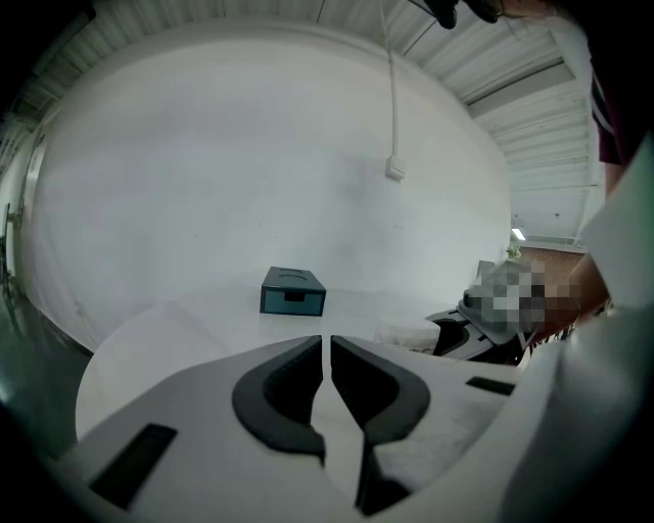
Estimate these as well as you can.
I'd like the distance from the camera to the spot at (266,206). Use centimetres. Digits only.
52.0
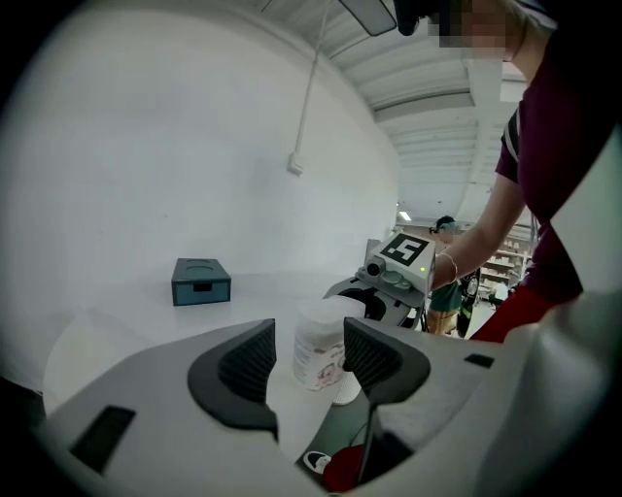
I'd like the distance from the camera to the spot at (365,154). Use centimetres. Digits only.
123.7
